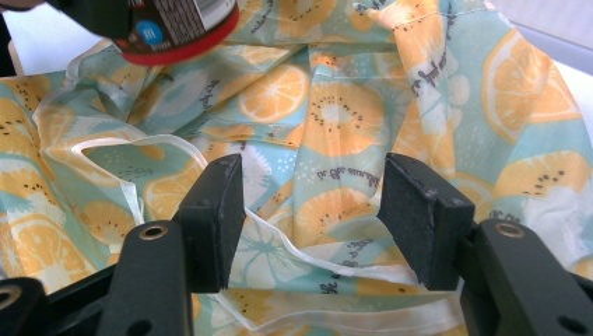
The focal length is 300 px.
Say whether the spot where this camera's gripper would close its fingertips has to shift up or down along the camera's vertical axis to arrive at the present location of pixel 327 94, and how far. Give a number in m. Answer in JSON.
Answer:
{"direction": "up", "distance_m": 0.047}

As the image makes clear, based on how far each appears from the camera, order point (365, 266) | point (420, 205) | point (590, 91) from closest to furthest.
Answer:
1. point (420, 205)
2. point (365, 266)
3. point (590, 91)

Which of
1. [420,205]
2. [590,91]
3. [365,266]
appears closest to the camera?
[420,205]

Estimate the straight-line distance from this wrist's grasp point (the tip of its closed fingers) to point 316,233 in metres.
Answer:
0.03

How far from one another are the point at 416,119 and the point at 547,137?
44mm

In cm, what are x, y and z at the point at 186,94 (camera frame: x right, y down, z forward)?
(-6.9, -4.7, 19.3)

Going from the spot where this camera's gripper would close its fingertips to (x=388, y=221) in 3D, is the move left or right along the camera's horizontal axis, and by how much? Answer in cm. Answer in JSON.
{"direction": "right", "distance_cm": 2.3}

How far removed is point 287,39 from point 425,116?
0.366 ft

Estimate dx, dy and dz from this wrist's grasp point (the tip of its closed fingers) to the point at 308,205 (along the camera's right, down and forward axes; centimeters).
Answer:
(-0.3, 0.8, 2.6)

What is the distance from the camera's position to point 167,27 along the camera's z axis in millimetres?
129

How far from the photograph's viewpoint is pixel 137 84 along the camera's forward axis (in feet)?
0.66

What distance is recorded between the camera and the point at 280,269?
0.420ft

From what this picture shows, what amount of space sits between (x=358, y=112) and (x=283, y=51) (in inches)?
2.94

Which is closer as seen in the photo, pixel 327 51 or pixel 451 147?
pixel 451 147

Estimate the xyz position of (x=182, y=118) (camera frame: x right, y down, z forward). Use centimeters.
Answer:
(-6.9, -3.1, 18.6)

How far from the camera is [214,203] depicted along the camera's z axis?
0.246ft

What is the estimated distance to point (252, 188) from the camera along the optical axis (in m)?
0.17

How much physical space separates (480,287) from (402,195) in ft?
0.10

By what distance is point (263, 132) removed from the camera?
18.0 cm

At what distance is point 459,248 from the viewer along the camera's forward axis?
0.08 m

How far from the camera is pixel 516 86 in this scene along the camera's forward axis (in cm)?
11.0

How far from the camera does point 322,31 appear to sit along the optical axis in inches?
6.77

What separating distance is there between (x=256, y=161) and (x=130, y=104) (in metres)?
0.10

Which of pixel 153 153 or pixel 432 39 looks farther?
pixel 153 153

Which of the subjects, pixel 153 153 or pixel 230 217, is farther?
pixel 153 153

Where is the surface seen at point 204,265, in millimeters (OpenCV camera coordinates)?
(-23, 24, 76)

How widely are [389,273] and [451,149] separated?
50 mm
